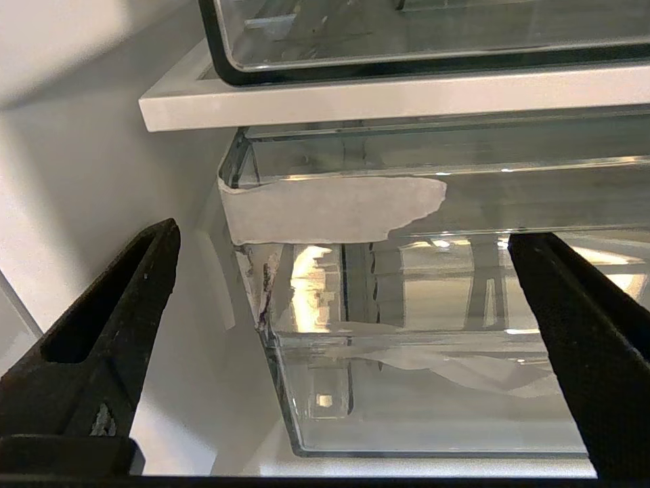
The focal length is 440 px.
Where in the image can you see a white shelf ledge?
[417, 95]

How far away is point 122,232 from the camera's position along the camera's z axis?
0.115 metres

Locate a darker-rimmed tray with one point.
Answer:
[451,41]

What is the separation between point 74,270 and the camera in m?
0.103

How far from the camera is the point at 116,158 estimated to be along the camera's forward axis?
0.115 m

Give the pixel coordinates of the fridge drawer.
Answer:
(485, 379)

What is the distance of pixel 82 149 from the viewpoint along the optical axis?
10.9 cm
